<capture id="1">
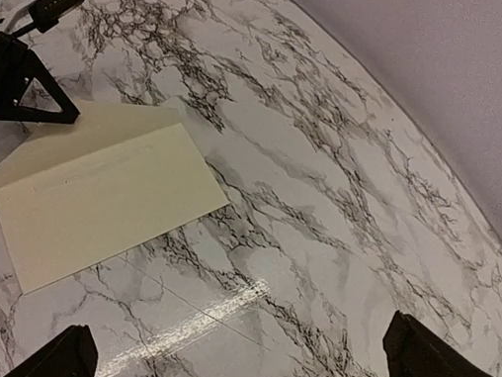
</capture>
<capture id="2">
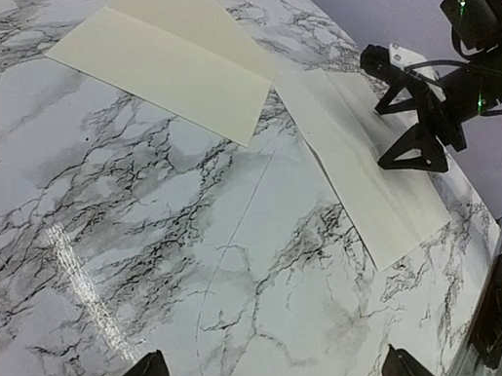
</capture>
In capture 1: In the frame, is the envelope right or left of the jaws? left
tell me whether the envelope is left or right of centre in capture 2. left
